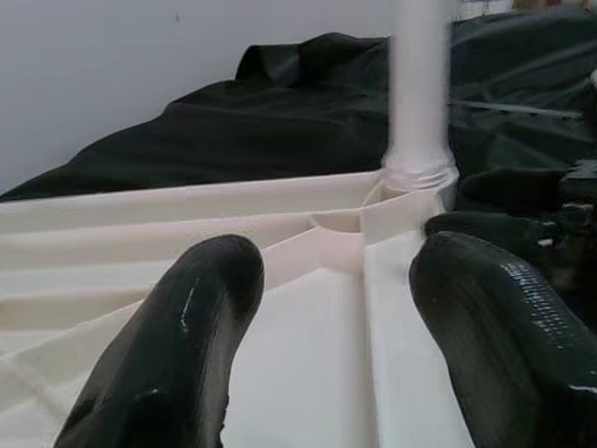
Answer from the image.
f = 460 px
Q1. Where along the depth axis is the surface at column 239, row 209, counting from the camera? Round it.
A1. 34 centimeters

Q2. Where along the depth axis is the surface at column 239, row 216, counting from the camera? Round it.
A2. 34 centimeters

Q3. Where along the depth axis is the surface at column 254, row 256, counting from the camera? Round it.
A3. 10 centimeters

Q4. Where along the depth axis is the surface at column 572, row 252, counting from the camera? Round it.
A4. 22 centimeters

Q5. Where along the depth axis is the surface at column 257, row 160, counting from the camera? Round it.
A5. 43 centimeters

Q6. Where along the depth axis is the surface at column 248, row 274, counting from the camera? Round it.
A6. 9 centimeters

